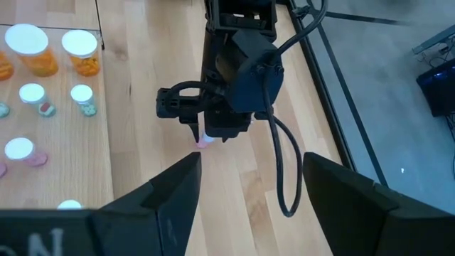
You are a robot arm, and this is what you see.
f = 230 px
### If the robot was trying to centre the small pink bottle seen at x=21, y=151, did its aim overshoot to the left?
no

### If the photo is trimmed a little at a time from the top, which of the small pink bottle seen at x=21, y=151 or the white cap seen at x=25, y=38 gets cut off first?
the white cap

